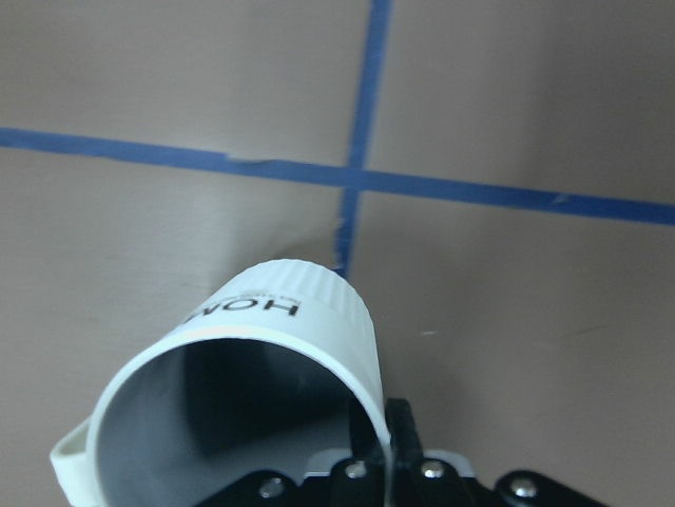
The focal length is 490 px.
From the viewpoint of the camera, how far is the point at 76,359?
27.9 cm

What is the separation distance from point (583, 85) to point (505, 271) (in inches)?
3.82

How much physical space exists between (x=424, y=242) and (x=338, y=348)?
12.0 cm

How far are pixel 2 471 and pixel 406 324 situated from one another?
26.1cm

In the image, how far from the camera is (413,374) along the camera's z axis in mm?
271

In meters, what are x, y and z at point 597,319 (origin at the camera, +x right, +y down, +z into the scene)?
(0.132, 0.035, 0.259)

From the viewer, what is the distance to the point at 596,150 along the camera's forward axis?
24.0 cm

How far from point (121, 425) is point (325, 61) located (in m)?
0.178

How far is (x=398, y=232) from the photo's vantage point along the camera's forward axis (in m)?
0.254

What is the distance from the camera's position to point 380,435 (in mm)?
136

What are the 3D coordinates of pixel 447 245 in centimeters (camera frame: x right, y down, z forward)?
(5.2, -0.4, 25.4)

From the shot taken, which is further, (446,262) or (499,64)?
(446,262)

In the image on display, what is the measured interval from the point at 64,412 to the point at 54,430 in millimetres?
15

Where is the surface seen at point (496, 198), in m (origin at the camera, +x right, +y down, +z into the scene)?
(0.075, -0.028, 0.248)

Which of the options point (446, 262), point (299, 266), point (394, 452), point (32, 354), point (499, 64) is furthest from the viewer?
point (32, 354)

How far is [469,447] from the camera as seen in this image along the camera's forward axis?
0.280m

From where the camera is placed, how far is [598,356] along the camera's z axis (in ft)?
0.865

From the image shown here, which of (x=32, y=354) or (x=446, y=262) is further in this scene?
(x=32, y=354)

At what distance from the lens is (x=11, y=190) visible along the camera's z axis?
0.259m

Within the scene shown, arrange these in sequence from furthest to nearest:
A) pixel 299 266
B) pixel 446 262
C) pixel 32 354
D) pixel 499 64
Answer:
1. pixel 32 354
2. pixel 446 262
3. pixel 499 64
4. pixel 299 266

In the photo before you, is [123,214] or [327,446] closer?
[327,446]

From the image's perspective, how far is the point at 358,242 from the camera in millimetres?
256

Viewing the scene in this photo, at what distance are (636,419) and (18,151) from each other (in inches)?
14.18
